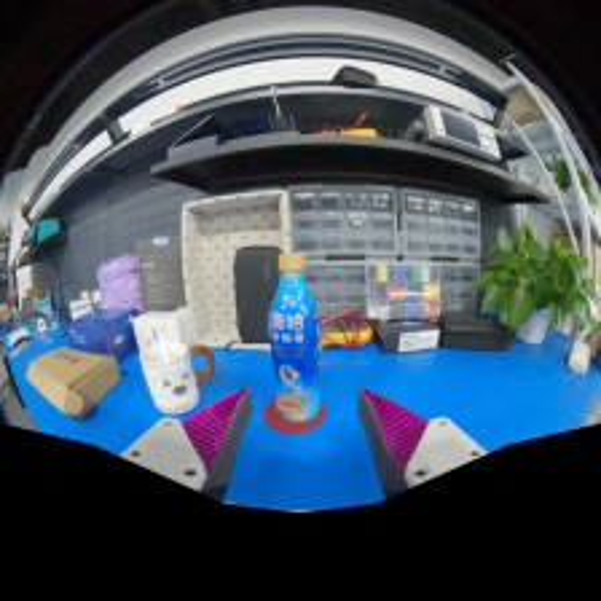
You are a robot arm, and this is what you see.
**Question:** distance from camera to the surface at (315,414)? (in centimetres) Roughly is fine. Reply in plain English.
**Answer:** The surface at (315,414) appears at a camera distance of 30 centimeters.

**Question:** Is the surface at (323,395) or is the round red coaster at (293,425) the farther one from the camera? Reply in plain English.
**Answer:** Depth comparison of the surface at (323,395) and the round red coaster at (293,425): the farther is the surface at (323,395).

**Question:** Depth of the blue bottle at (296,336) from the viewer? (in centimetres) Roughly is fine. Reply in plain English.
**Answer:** From the viewpoint of this photo, the blue bottle at (296,336) is 25 centimeters away.

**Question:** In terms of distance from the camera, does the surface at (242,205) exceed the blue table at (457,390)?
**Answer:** yes

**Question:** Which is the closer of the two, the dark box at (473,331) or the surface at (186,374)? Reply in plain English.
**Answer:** Of the dark box at (473,331) and the surface at (186,374), nearest the camera position is the surface at (186,374).

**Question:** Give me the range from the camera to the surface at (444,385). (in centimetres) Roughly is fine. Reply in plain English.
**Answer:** Seen from the camera, the surface at (444,385) lies at a depth of 34 centimeters.

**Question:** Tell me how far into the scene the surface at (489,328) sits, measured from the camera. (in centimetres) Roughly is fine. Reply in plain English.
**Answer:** Relative to the camera, the surface at (489,328) sits at a depth of 41 centimeters.

